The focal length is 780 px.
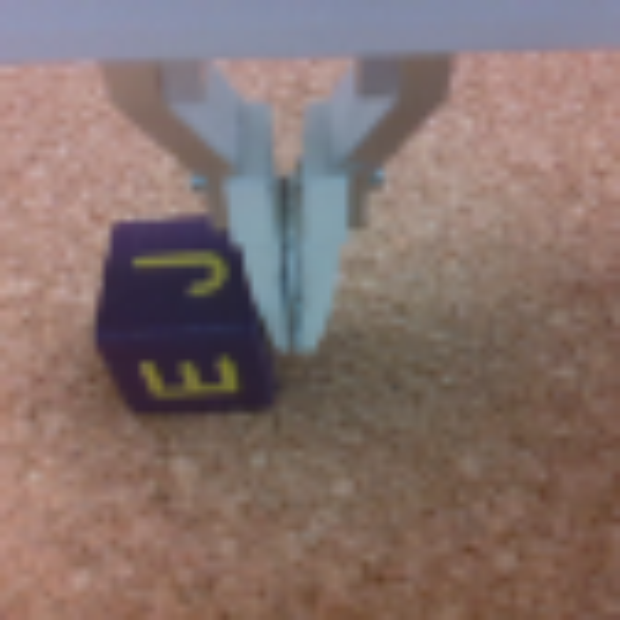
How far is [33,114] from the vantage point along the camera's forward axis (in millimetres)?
265

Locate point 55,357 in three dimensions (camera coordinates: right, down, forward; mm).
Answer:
(-69, 12, 205)

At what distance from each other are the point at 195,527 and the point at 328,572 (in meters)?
0.032

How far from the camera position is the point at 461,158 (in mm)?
243

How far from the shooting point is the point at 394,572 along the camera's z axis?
16.8cm

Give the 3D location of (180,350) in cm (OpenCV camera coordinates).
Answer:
(-2.9, 0.8, 16.5)

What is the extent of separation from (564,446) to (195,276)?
94 millimetres

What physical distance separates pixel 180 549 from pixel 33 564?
3.2cm

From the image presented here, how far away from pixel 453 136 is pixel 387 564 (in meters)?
0.140

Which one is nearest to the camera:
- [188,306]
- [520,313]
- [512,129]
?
[188,306]

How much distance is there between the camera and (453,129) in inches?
9.86

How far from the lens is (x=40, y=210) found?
238 mm

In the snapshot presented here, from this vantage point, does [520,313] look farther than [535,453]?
Yes

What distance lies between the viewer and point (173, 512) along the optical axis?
0.178m

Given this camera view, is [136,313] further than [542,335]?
No

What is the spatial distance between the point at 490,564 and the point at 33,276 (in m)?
0.145

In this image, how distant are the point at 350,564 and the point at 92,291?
10.5 cm

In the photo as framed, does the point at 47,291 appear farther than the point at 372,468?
Yes

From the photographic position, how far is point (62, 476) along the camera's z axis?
7.29 inches

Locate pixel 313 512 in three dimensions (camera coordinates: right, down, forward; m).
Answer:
(-0.001, 0.046, 0.176)

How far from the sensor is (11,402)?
198 mm

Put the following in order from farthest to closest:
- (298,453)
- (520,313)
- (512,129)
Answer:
(512,129)
(520,313)
(298,453)

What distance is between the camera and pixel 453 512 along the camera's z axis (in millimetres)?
175
